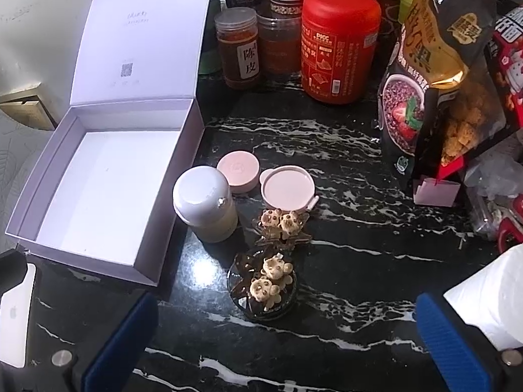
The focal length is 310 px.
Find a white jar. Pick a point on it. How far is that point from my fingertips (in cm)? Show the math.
Where the fingertips would meet: at (288, 286), depth ≈ 12.9 cm
White jar: at (203, 204), depth ≈ 24.4 cm
Ahead = object depth - fingertip depth = 24.4 - 12.9 = 11.5 cm
Right of the fingertips ≈ -6.8 cm
Down from the fingertips ≈ -3.5 cm
Total distance = √(ahead² + right² + down²) = √(11.5² + (-6.8)² + (-3.5)²) = 13.8 cm
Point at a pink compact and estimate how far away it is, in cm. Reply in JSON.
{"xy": [239, 168], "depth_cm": 35.2}
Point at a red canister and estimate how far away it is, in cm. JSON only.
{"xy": [339, 19], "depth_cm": 31.2}
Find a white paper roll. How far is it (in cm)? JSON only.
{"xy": [509, 298], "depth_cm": 16.3}
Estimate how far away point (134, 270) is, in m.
0.264
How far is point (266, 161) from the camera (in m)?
0.382
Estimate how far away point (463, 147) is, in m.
0.276
